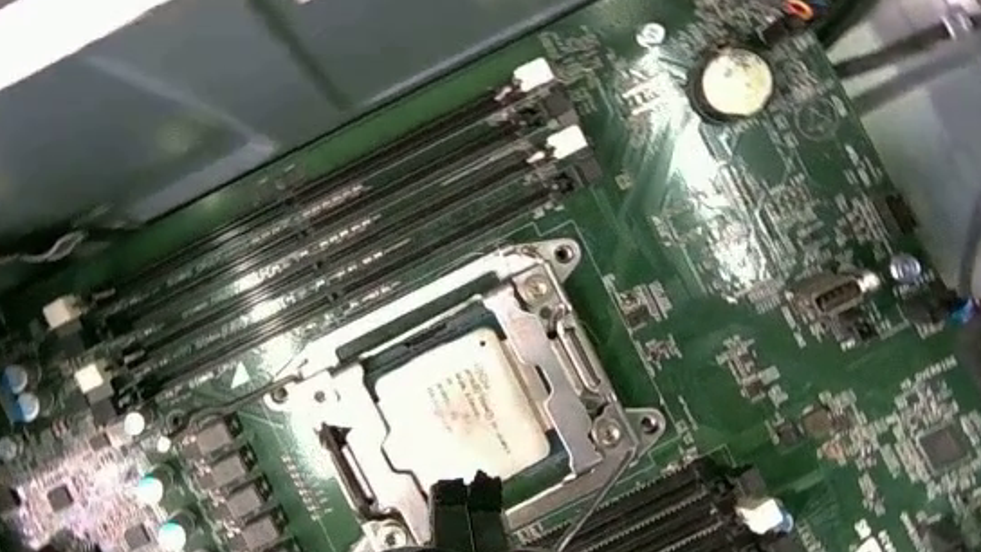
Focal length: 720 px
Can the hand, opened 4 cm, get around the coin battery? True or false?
true
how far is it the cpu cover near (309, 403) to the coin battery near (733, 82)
15 cm
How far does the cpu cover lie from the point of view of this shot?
21 cm
